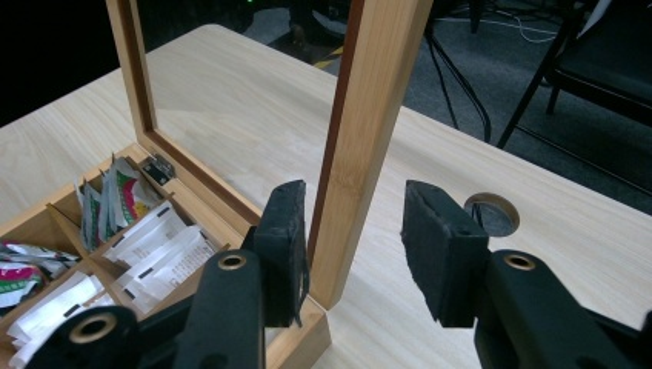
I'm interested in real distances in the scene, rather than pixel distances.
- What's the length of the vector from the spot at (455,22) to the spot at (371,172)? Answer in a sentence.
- The Euclidean distance from the spot at (455,22) to the spot at (371,172) measures 194.0 centimetres.
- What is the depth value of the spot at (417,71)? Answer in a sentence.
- Along the camera's viewing axis, the spot at (417,71) is 150.6 centimetres out.
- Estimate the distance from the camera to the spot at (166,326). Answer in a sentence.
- The z-distance from the camera to the spot at (166,326) is 6.1 centimetres.
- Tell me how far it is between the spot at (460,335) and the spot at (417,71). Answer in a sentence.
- The estimated distance from the spot at (417,71) to the spot at (460,335) is 143.6 centimetres.
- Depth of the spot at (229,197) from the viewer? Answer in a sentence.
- In this image, the depth of the spot at (229,197) is roughly 23.2 centimetres.
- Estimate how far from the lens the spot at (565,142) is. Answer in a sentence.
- From the look of it, the spot at (565,142) is 118.9 centimetres from the camera.
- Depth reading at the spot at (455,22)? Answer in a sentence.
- The spot at (455,22) appears at a camera distance of 175.0 centimetres.
